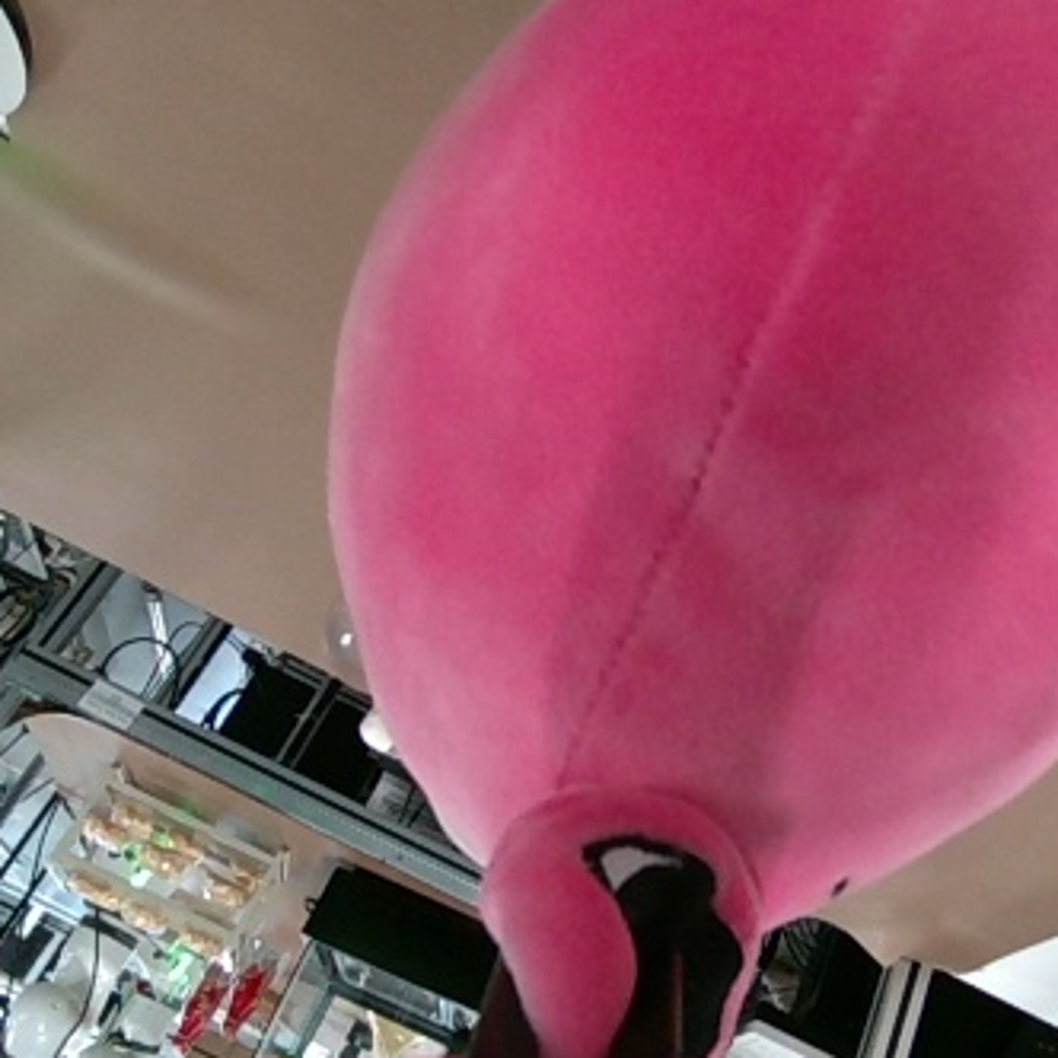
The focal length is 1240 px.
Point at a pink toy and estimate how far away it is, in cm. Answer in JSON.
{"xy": [801, 358], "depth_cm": 15.4}
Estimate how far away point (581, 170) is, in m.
0.160
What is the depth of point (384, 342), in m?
0.167
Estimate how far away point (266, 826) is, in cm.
197.8
